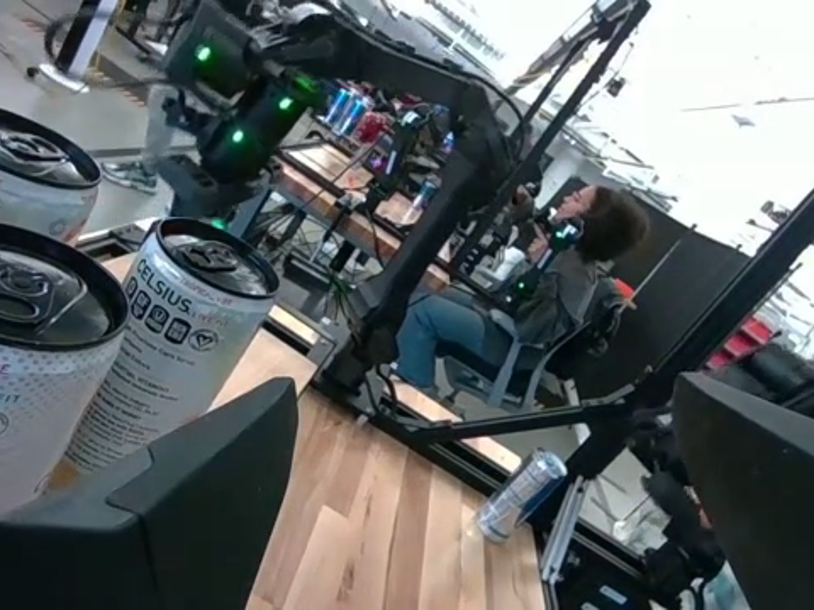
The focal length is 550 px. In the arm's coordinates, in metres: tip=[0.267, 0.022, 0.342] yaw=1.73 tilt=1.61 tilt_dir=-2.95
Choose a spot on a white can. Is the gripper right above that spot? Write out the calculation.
White can: at (200, 285)
Going straight down, the gripper lands at: (332, 596)
Offset right in the image ≈ -0.079 m
Offset up in the image ≈ 0.099 m
Image right, in the arm's axes = (cos(yaw), sin(yaw)) = (cos(1.73), sin(1.73)) = (-0.159, 0.987)
Image up, in the arm's axes = (-sin(yaw), cos(yaw)) = (-0.987, -0.159)
Move = offset right * image right + offset up * image up = -0.079 * (-0.159, 0.987) + 0.099 * (-0.987, -0.159) = (-0.085, -0.094) m
Target = tip + move = (0.267, 0.022) + (-0.085, -0.094) = (0.182, -0.072) m
Distance to move = sqrt((-0.085)^2 + (-0.094)^2) = 0.127 m
Lined up (within 0.02 m)? 0.127 >= 0.02, so no
